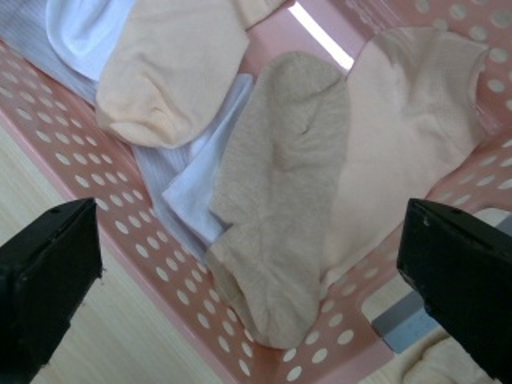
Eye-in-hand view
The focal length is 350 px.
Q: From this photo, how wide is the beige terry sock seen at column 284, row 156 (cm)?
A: roughly 7.3 cm
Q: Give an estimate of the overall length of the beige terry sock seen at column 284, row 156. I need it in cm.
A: roughly 16.3 cm
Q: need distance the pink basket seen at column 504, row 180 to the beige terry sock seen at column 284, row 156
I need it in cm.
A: roughly 10.9 cm
